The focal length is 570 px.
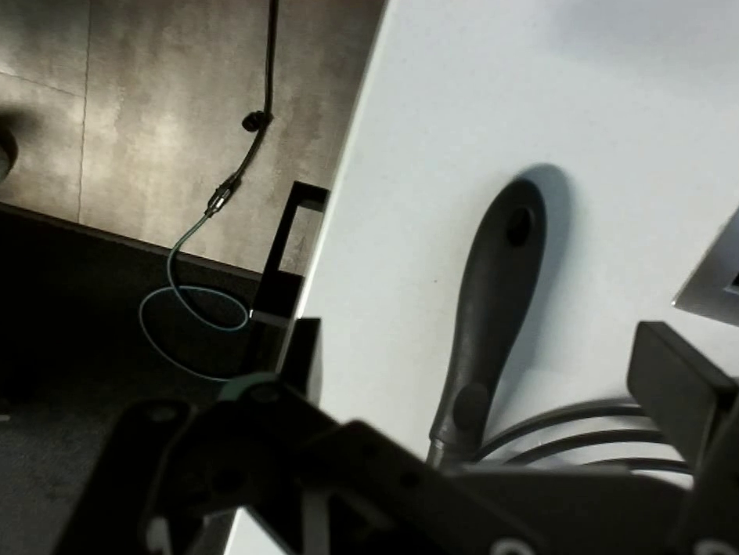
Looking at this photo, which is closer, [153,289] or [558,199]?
[558,199]

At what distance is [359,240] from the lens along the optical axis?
23.6cm

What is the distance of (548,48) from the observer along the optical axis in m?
0.20

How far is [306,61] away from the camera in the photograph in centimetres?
101.7

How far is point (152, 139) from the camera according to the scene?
1095 millimetres

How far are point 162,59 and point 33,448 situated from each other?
112.1cm

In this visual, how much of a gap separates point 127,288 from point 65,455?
60.6 centimetres

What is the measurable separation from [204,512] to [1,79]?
119.5cm

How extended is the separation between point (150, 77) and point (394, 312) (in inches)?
37.54

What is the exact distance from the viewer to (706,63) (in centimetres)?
20.1

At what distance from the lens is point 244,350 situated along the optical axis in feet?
4.41

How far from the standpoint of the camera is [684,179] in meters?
0.22

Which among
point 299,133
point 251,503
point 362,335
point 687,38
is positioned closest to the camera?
point 251,503

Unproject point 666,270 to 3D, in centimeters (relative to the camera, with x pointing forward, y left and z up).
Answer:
(24.6, -12.7, 0.3)

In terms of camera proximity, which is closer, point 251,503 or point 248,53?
point 251,503

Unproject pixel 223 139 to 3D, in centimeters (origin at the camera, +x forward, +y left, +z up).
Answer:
(109.4, 27.9, 26.2)

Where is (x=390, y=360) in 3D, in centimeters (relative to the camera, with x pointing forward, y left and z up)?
(26.9, -1.0, -3.9)

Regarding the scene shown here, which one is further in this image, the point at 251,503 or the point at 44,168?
the point at 44,168

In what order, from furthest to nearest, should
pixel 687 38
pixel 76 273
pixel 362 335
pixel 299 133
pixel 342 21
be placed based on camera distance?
pixel 76 273
pixel 299 133
pixel 342 21
pixel 362 335
pixel 687 38

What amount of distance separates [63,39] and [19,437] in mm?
1051

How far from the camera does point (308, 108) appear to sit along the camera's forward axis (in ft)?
3.48

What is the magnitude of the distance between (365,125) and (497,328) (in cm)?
9.5

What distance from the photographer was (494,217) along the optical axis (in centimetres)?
21.9
